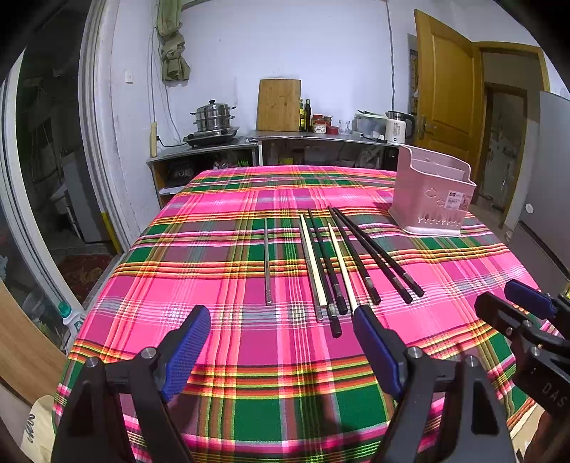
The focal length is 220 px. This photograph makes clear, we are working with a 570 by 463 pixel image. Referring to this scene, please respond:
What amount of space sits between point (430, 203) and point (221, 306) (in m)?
0.354

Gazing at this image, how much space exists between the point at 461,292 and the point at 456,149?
1.850 m

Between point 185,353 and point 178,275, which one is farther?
point 178,275

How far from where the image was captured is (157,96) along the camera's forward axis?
3.535ft

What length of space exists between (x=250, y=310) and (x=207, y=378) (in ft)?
0.281

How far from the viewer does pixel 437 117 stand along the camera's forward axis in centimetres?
112.7

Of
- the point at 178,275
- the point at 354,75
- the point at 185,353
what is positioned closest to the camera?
the point at 185,353

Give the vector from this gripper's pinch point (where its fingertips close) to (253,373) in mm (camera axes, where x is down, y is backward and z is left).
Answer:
(70, -32, 25)

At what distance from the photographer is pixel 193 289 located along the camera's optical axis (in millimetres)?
242

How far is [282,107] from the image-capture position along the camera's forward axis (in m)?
1.408

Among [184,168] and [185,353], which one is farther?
[184,168]

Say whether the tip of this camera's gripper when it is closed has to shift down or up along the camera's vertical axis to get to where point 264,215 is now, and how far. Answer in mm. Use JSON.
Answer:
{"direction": "up", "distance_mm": 94}

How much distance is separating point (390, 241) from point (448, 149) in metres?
1.736

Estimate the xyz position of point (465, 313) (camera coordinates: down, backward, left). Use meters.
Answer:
(0.080, -0.190, -0.224)

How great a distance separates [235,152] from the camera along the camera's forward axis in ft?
4.200

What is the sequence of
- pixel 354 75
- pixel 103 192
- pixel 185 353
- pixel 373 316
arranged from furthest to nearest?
1. pixel 354 75
2. pixel 103 192
3. pixel 373 316
4. pixel 185 353

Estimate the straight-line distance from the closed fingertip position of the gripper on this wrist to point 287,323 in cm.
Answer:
8.5

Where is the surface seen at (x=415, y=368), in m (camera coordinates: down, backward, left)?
(0.043, -0.059, -0.048)

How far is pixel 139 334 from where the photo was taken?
18.4cm

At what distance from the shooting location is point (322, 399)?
0.465 feet

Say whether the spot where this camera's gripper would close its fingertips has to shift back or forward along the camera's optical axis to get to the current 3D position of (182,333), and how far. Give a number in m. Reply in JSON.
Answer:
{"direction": "back", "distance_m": 0.048}

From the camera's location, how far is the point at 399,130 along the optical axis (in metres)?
1.145

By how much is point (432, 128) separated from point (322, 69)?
3.160ft

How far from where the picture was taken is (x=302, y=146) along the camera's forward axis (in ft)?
5.042

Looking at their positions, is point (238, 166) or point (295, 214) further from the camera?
point (238, 166)

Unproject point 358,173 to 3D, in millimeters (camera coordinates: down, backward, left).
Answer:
(-239, -636, -241)

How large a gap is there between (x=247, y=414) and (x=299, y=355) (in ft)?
0.228
